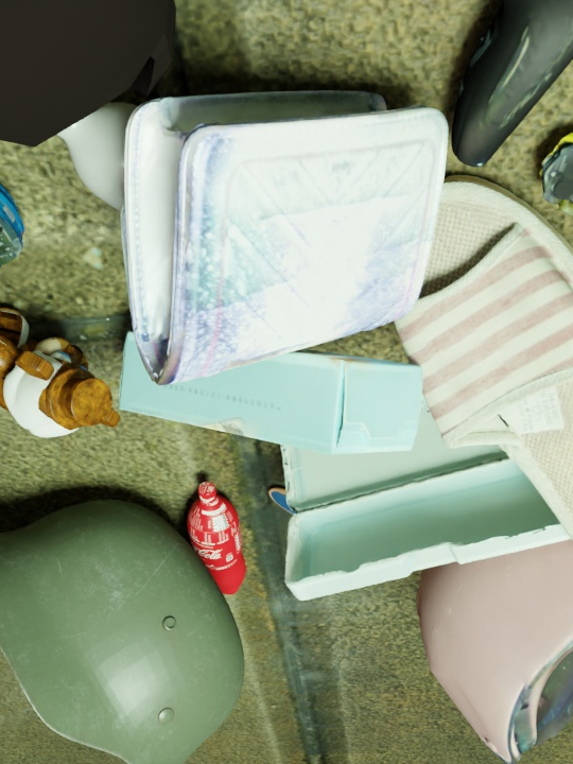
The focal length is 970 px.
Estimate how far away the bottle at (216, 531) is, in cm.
79.5
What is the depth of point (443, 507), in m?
0.635
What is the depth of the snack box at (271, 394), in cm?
56.6
